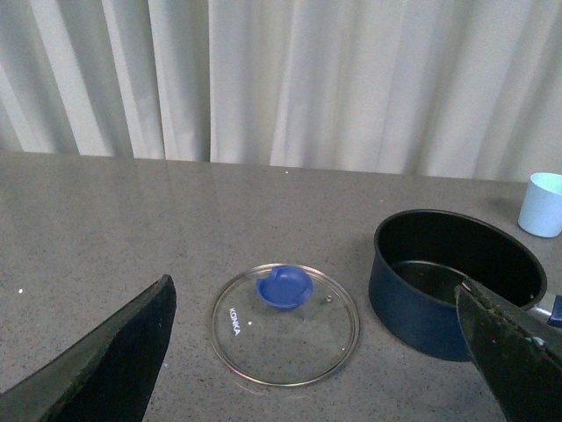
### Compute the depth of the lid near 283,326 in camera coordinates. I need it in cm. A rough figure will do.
~39 centimetres

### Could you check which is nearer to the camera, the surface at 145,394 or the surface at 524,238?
The surface at 145,394

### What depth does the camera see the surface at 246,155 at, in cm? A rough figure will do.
~75 centimetres

